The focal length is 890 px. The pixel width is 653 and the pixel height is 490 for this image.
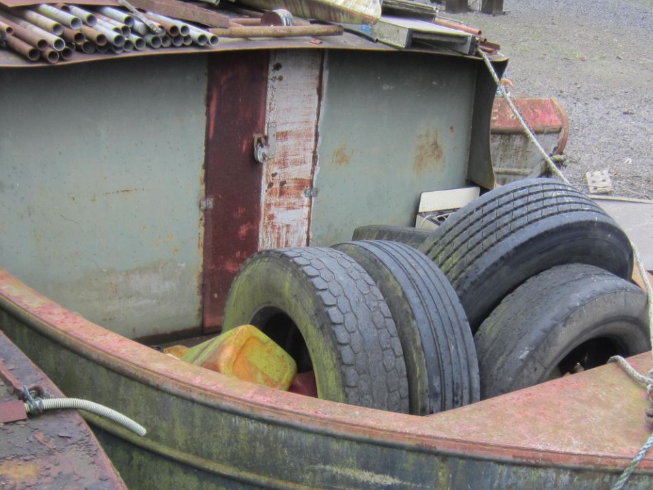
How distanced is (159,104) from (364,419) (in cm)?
182

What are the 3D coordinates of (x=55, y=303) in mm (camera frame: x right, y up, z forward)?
(-988, -218, 3284)

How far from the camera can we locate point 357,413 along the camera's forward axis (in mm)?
2723

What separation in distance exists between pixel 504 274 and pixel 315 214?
1315mm

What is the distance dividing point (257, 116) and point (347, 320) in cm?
140

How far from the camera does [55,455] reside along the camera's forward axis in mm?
2164

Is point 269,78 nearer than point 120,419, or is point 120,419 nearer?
point 120,419

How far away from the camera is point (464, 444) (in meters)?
2.61

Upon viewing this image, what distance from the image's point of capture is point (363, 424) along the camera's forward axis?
266cm

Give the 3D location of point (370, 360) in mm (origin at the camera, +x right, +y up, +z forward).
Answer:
(152, -395, 3034)

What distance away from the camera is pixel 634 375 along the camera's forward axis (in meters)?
2.96

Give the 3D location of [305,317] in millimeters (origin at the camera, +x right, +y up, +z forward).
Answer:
(-72, -258, 3161)

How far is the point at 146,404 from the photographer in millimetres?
2962

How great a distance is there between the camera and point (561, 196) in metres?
3.58

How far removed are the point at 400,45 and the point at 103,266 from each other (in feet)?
5.44

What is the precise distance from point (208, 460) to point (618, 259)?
6.14 feet

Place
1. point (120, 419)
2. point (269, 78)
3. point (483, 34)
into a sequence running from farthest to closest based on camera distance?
point (483, 34)
point (269, 78)
point (120, 419)

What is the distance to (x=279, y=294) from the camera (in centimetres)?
332

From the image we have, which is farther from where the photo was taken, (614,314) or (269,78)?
(269,78)

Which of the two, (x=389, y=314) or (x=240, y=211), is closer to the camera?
(x=389, y=314)

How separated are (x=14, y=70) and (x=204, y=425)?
1.49 metres

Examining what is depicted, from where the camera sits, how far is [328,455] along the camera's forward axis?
2710 millimetres

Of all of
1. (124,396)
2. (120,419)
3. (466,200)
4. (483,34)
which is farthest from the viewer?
(483,34)
